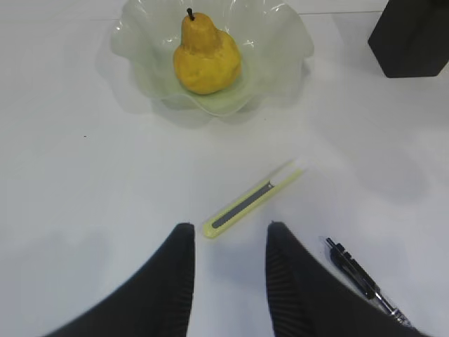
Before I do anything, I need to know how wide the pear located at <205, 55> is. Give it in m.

About 0.07 meters

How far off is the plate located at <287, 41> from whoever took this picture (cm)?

About 40 centimeters

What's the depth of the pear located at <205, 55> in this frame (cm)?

About 35 centimeters

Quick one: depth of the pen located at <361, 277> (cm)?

About 29 centimeters

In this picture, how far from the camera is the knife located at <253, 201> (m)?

About 0.33 meters

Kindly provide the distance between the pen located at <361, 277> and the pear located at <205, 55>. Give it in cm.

About 25 centimeters

